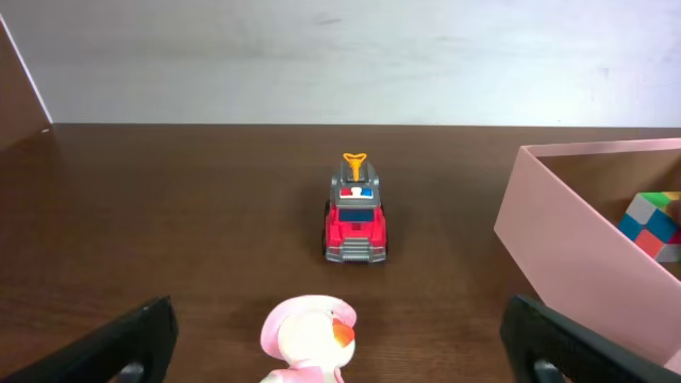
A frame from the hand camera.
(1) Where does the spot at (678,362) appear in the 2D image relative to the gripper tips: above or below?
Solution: The spot at (678,362) appears below the gripper tips in the 2D image.
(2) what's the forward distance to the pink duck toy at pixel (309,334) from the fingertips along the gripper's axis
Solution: 9.3 cm or so.
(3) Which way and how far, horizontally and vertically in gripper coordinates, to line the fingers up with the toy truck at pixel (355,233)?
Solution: Aligning the claw with the toy truck at pixel (355,233) in the end effector's frame takes 1.3 cm to the right and 10.5 cm down.
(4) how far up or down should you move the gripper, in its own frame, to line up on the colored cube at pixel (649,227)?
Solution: The gripper's vertical error to the colored cube at pixel (649,227), expressed in its own frame, is 10.8 cm down.
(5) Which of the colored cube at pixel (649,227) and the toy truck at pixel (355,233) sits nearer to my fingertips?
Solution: The toy truck is nearer.
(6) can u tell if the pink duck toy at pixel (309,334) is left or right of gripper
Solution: My answer: left.
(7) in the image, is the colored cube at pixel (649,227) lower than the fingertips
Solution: No.
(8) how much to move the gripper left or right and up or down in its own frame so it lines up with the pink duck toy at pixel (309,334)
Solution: You'd move 2.1 cm to the left and 11.4 cm down.
